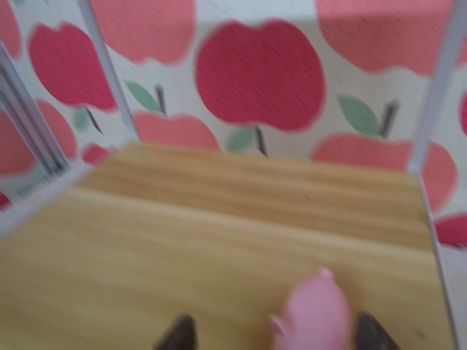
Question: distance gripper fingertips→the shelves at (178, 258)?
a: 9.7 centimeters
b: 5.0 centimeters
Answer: a

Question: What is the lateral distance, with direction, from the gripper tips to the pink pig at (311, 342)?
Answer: Right: 1.4 centimeters

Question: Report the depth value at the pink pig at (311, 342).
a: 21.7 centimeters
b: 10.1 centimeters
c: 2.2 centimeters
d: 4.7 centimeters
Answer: b

